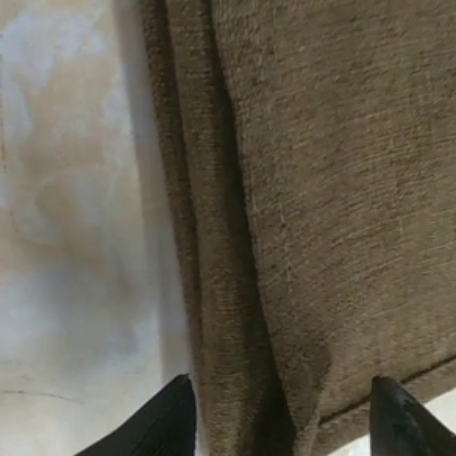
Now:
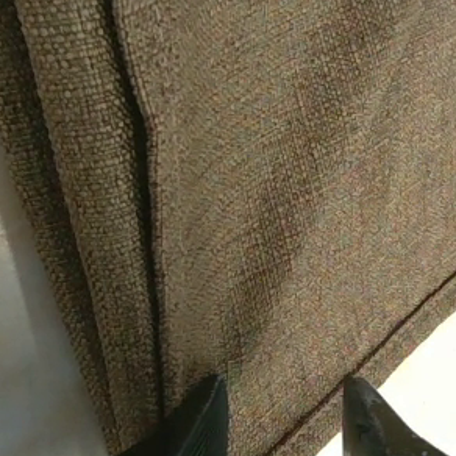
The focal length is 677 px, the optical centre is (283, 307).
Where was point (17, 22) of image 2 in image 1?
[177, 62]
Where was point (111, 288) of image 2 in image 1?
[214, 263]
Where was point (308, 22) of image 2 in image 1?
[419, 76]
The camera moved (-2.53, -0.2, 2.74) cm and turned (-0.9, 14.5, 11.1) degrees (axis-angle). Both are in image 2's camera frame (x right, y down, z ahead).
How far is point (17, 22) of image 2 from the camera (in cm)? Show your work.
Same point in image 1: (177, 62)
Lens distortion: small
Without the rotation = (177, 62) rotated by (0.9, -14.5, -11.1) degrees = (-63, 73)
Disparity in x = -63 - 17 = -80 px
Pixels from centre = -63 - 283 = -346 px
Depth = (focal length × move right - pixels from centre × move ahead) / disparity = (677 × (-2.53) - (-346) × 2.74) / (-80) = (-1712.81 - (-948.04)) / (-80) = -764.77 / (-80) = 9.6 cm
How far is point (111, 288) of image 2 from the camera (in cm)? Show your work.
Same point in image 1: (214, 263)
Lens distortion: small
Without the rotation = (214, 263) rotated by (0.9, -14.5, -11.1) degrees = (24, 282)
Disparity in x = 24 - 111 = -87 px
Pixels from centre = 24 - 283 = -259 px
Depth = (focal length × move right - pixels from centre × move ahead) / disparity = (677 × (-2.53) - (-259) × 2.74) / (-87) = (-1712.81 - (-709.66)) / (-87) = -1003.15 / (-87) = 11.5 cm
